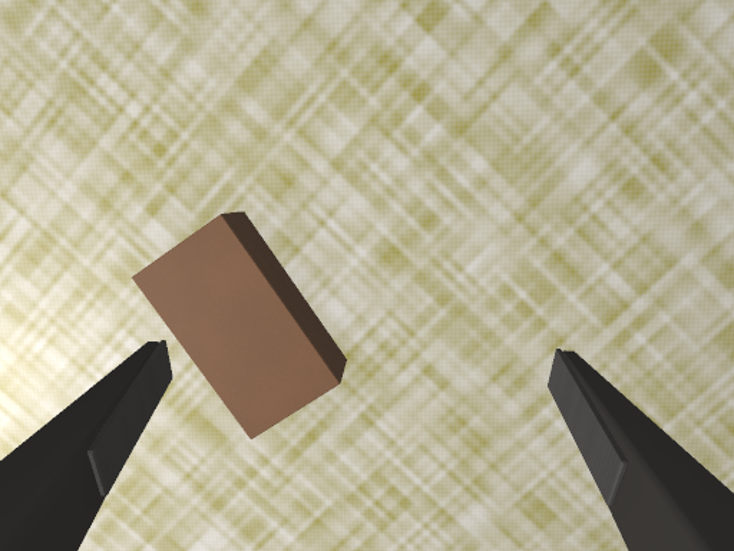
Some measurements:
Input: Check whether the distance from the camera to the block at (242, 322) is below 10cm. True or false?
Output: False
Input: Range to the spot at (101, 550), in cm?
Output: Around 21.9cm
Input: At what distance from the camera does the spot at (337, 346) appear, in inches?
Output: Around 7.8in
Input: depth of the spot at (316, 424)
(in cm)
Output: Around 20.4cm
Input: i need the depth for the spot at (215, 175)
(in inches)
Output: Around 7.5in
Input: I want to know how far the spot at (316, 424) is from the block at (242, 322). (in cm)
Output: Around 6.0cm
